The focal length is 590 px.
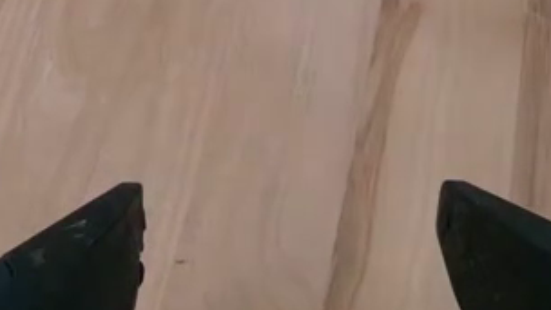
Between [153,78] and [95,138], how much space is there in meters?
0.028

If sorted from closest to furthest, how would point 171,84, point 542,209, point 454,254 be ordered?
point 454,254
point 542,209
point 171,84

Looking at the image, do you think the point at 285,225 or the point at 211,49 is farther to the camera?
the point at 211,49

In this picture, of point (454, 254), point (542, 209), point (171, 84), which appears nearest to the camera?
point (454, 254)

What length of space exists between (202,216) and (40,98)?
0.239 ft

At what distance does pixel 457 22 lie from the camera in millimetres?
198

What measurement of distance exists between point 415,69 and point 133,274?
0.127m

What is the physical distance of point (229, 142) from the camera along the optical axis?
19.1 centimetres

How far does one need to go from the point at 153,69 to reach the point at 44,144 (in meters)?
0.045

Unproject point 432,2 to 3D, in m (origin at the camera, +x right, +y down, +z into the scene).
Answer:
(0.053, -0.052, 0.201)

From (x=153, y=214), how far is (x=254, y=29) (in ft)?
0.236

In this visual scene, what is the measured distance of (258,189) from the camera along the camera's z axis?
18.5cm

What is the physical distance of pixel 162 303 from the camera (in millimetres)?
176

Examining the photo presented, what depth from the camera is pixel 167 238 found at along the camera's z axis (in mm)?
182

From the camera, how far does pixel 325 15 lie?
0.664 ft

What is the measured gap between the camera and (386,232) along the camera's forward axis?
7.04 inches

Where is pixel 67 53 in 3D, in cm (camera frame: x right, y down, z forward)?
(-7.5, -3.7, 20.5)

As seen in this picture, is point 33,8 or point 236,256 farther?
point 33,8

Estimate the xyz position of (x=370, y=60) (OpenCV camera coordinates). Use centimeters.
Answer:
(3.1, -3.1, 19.6)

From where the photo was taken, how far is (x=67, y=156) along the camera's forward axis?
0.193 metres

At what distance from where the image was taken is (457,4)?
0.657 feet

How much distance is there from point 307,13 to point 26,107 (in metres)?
0.104

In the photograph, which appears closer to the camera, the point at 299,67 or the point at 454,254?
the point at 454,254
